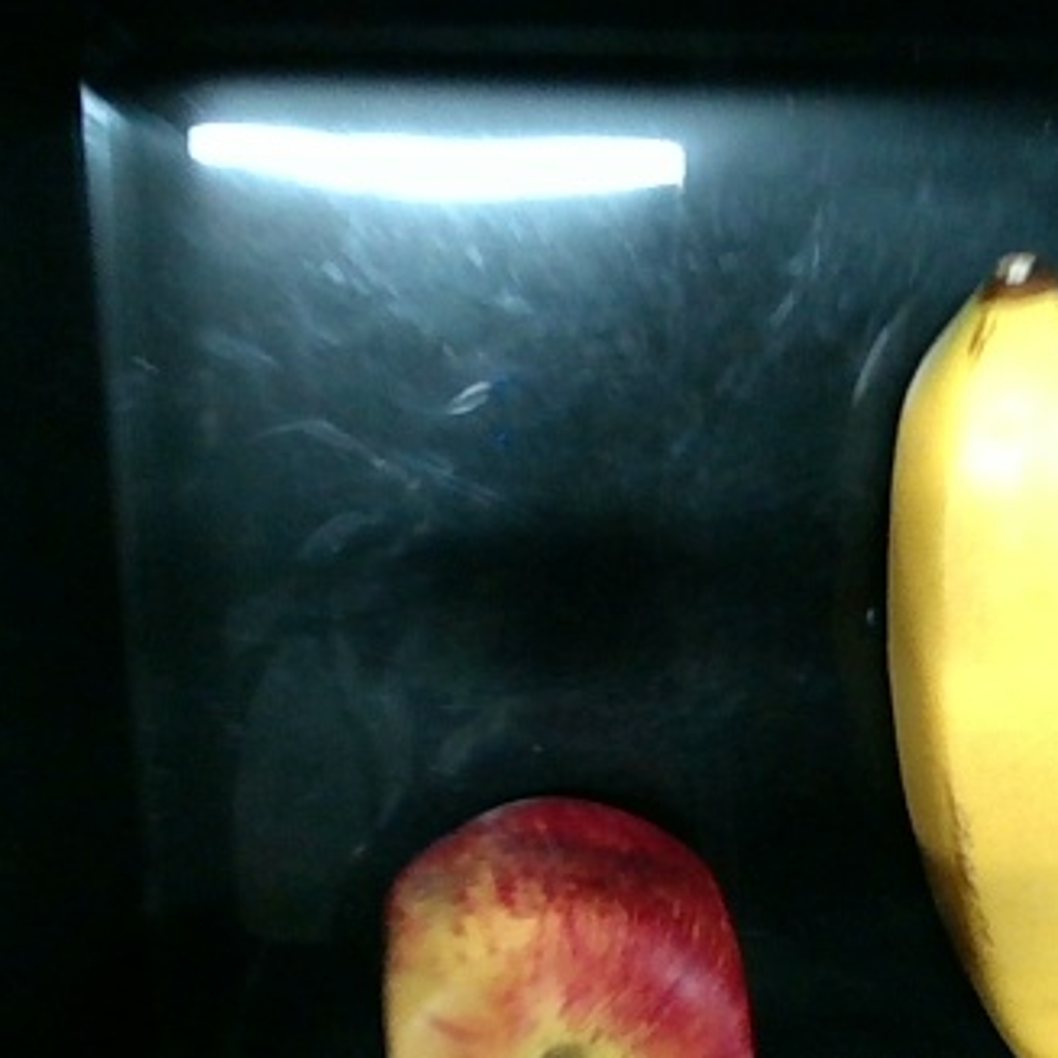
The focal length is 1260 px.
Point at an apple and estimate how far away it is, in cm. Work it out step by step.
Location: (564, 1020)
Endpoints: (387, 1038), (747, 1005)
Apparent span = sqrt((747 - 387)^2 + (1038 - 1005)^2) = 362 px
Real span ≈ 5.9 cm
Depth = focal length * real span / apparent span = 1260 * 5.9 / 362 = 20.5 cm
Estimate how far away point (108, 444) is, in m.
0.236
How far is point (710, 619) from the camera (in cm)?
25.1
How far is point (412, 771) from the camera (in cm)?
25.6
